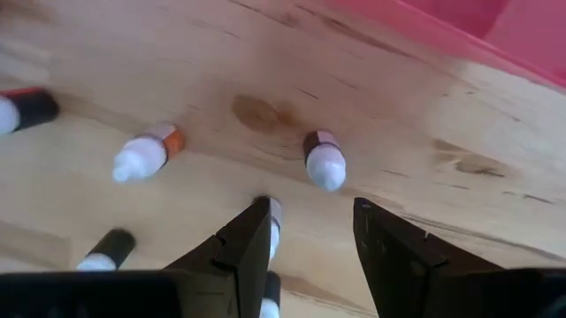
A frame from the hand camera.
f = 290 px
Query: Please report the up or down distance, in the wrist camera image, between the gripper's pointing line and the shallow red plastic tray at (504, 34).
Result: up: 6.5 cm
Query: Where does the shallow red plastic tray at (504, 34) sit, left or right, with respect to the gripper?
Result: right
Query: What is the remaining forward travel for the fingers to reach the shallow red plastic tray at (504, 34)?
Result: around 5.4 cm
